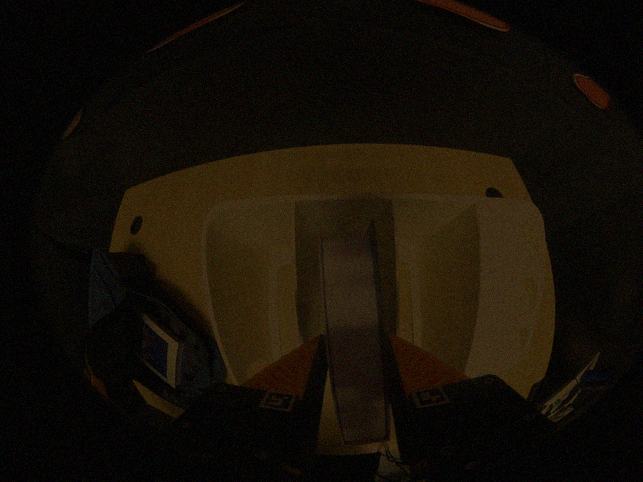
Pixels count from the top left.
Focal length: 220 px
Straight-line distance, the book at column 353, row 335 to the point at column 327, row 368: 1.4 inches.
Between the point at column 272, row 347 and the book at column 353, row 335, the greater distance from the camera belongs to the point at column 272, row 347.
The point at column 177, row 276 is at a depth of 13.4 inches.
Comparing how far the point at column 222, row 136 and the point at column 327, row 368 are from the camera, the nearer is the point at column 327, row 368.
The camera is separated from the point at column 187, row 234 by 14.2 inches.
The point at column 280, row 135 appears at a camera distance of 13.4 inches.
